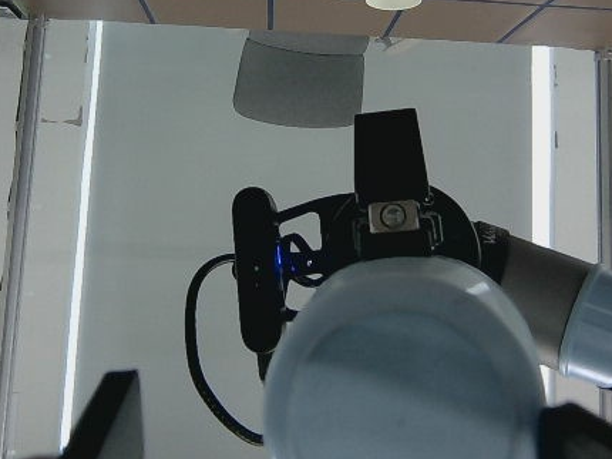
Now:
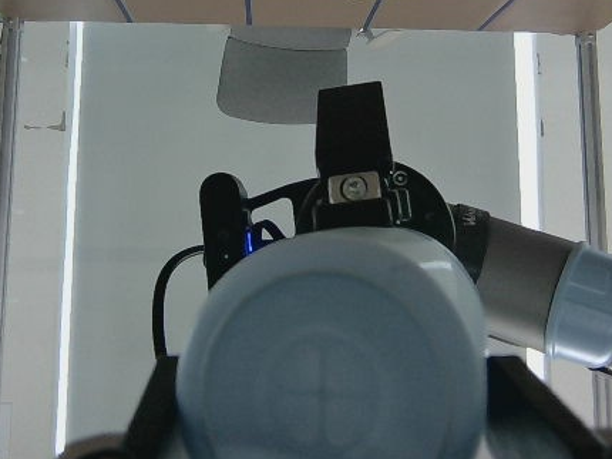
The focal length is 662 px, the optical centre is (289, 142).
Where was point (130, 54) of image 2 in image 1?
[148, 52]
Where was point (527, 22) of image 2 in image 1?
[547, 36]
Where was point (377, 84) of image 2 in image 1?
[412, 112]
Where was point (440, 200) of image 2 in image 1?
[466, 220]
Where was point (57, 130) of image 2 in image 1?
[74, 124]
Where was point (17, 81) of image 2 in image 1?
[40, 78]
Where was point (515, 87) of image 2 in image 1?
[531, 99]
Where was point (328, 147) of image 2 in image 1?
[365, 173]
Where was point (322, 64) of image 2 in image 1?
[338, 69]
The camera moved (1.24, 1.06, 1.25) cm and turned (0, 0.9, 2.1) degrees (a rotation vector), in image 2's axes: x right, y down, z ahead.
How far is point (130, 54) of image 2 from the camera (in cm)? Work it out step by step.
Same point in image 1: (148, 52)
Lens distortion: small
With the camera's turn undone = (148, 52) rotated by (0, -0.9, -2.1) degrees = (134, 57)
Disparity in x = 134 - 130 = 4 px, too small to triangulate
Depth: about 246.1 cm
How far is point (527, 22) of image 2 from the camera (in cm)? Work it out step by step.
Same point in image 1: (547, 36)
Lens distortion: small
With the camera's turn undone = (547, 36) rotated by (0, -0.9, -2.1) degrees = (531, 27)
Disparity in y = 27 - 22 = 5 px, too small to triangulate
Depth: about 132.2 cm
